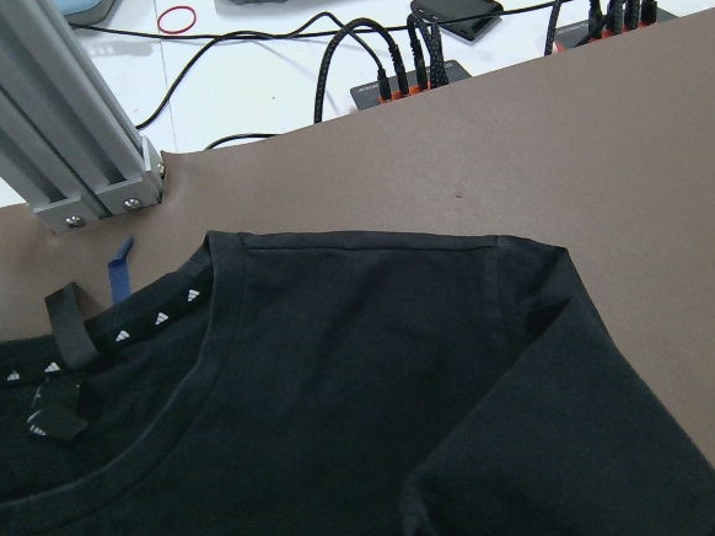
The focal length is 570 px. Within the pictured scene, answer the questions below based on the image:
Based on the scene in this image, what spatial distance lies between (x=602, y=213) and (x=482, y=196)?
61 mm

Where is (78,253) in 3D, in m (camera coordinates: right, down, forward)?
(-0.153, -0.008, 0.311)

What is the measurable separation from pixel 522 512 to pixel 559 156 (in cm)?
18.7

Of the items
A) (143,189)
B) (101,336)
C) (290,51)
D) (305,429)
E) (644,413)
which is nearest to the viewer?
(644,413)

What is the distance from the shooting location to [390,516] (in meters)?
0.231

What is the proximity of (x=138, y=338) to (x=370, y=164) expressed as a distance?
15.4 cm

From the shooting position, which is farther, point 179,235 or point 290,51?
point 290,51

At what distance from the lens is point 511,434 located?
22.2 centimetres

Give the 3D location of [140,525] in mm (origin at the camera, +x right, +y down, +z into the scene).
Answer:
(-90, 107, 238)

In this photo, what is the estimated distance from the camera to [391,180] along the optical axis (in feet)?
1.031

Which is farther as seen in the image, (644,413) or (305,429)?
(305,429)

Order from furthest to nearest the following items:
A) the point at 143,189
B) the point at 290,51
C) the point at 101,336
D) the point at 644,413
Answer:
the point at 290,51, the point at 143,189, the point at 101,336, the point at 644,413

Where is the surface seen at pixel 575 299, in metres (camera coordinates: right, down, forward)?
(0.101, 0.014, 0.262)

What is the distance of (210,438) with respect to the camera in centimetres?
25.3

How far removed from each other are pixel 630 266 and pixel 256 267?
183 millimetres

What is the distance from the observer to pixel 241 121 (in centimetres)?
49.6

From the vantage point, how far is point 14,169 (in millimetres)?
273

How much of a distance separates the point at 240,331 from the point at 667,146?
24.4 centimetres

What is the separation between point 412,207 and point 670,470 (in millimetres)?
167

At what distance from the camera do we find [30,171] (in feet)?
0.908

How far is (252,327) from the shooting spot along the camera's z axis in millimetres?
276

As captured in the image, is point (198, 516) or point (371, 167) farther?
point (371, 167)

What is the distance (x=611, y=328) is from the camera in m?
0.259
